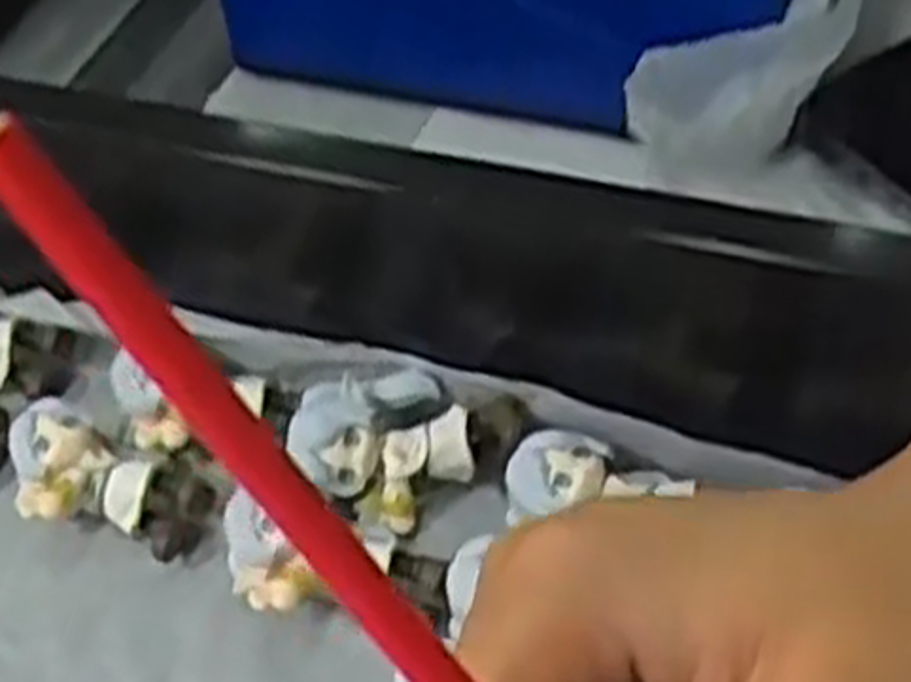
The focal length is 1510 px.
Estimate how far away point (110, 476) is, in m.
0.413
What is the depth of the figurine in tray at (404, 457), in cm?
41.8
